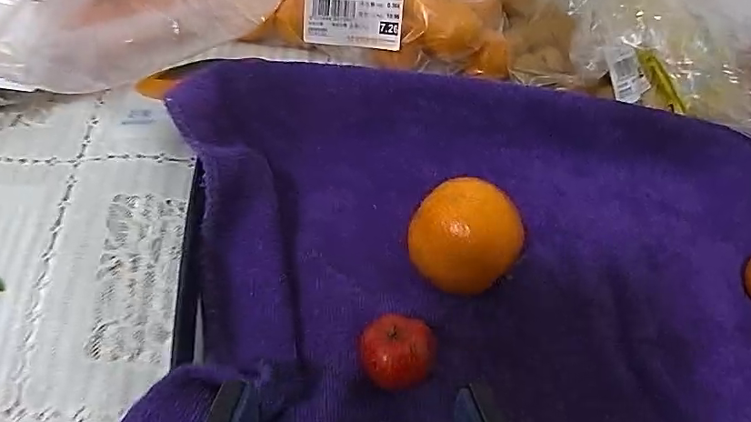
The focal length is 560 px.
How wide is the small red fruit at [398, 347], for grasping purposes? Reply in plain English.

The physical width of the small red fruit at [398, 347] comes out to 2.5cm.

